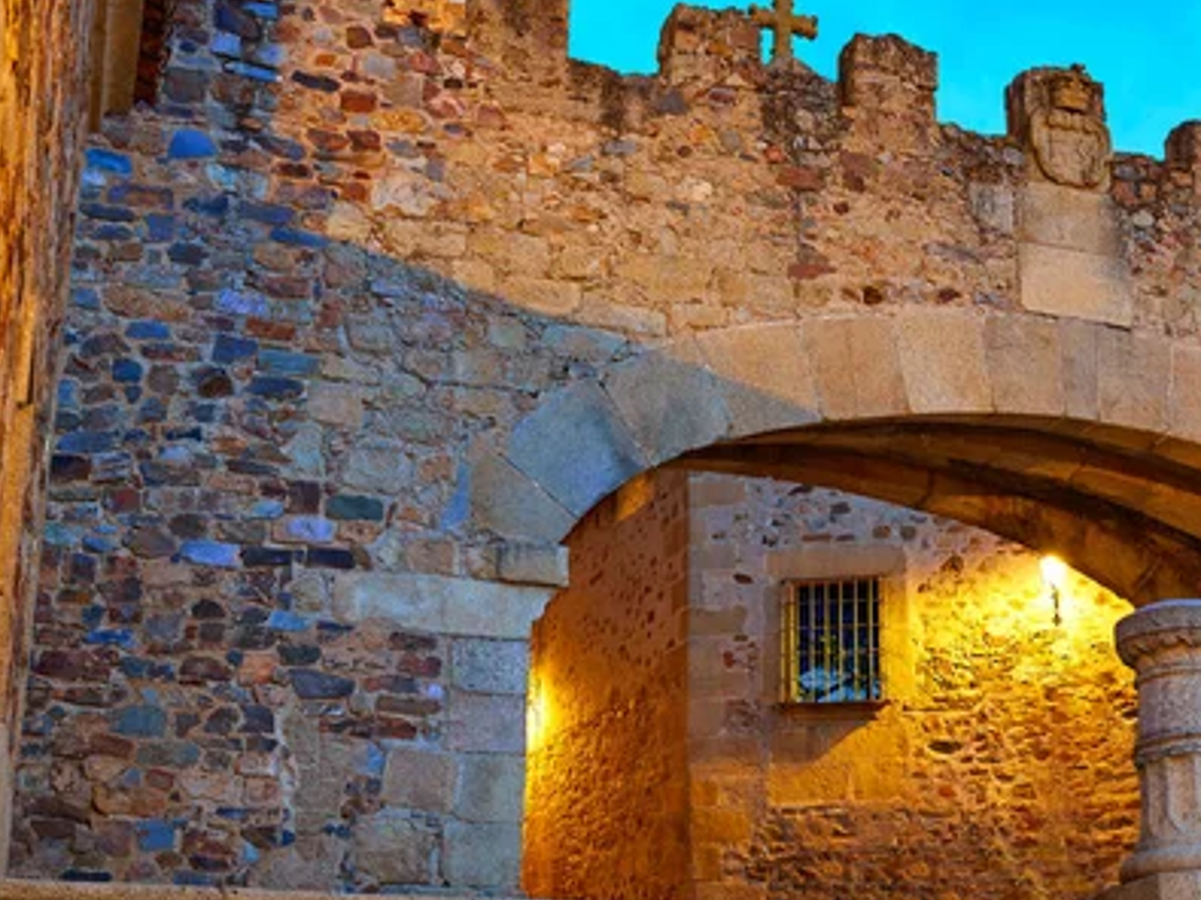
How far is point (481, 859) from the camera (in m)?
7.18
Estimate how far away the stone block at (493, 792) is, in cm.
726.2
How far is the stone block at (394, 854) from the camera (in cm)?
709.0
